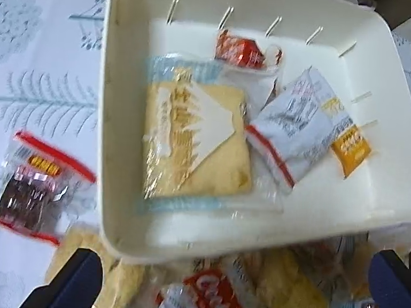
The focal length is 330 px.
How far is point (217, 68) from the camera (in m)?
0.310
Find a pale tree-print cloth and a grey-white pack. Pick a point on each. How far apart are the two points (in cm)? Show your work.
Pale tree-print cloth: at (30, 77), depth ≈ 26.5 cm
Grey-white pack: at (298, 124), depth ≈ 29.1 cm
Gap in the image plane ≈ 25.6 cm
Depth gap = 29.1 − 26.5 = 2.6 cm
Distance = √(gap in the image plane² + depth gap²) = √(25.6² + 2.6²) = 25.7 cm
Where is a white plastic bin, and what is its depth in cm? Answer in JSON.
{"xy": [394, 194], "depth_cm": 35.2}
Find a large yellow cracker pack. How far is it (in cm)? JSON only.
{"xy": [195, 141], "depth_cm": 28.1}
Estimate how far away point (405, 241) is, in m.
0.289
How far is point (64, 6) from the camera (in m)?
0.293
